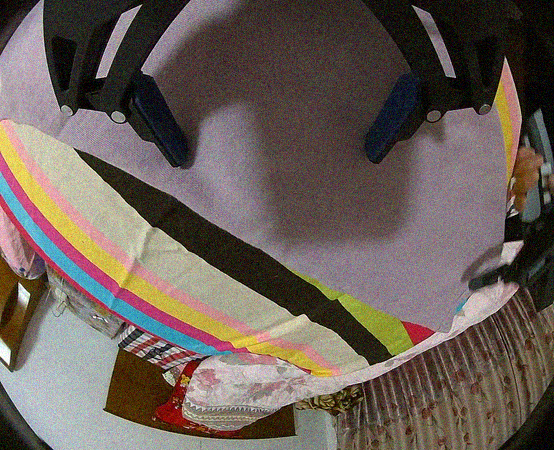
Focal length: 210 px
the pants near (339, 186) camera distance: 12cm
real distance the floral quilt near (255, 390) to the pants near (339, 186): 112cm
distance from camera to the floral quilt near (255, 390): 82cm
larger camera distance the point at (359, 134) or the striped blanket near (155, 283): the striped blanket near (155, 283)
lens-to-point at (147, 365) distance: 91cm
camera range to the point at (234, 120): 10cm
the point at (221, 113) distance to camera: 9cm
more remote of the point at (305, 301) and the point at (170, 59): the point at (305, 301)
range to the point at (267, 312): 22cm
